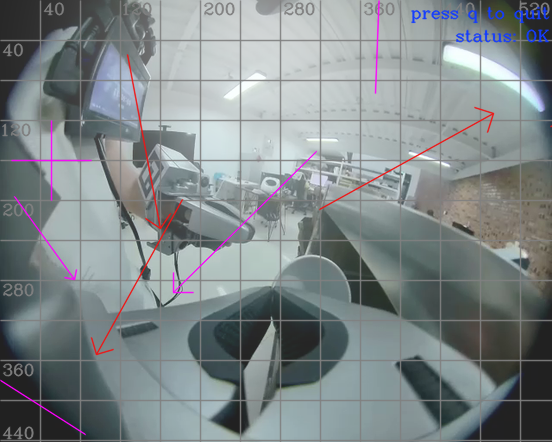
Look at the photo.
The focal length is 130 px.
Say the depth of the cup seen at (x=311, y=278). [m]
0.126 meters
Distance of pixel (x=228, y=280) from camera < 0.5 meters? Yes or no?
no
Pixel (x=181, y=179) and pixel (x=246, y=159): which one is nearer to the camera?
pixel (x=181, y=179)
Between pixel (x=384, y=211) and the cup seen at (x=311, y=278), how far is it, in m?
0.114 meters
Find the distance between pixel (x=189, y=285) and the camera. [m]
1.067 meters
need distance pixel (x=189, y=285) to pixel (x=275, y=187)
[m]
1.659 meters
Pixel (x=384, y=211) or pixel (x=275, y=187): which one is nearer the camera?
pixel (x=384, y=211)
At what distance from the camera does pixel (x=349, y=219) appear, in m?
0.212 meters
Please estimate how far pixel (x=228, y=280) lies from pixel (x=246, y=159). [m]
2.874 meters
